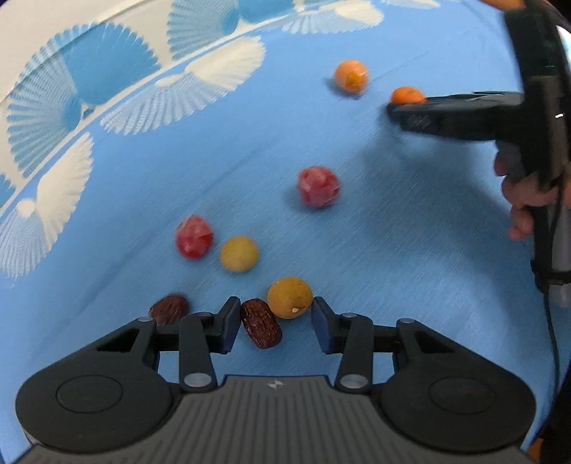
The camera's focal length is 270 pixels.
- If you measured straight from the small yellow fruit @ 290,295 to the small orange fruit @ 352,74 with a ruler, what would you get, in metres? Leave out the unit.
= 0.227
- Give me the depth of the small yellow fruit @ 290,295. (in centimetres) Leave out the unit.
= 14.7
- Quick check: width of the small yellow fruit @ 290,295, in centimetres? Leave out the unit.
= 2.6
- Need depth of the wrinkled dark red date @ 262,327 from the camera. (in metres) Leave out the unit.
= 0.144
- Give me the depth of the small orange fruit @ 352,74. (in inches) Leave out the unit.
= 9.0
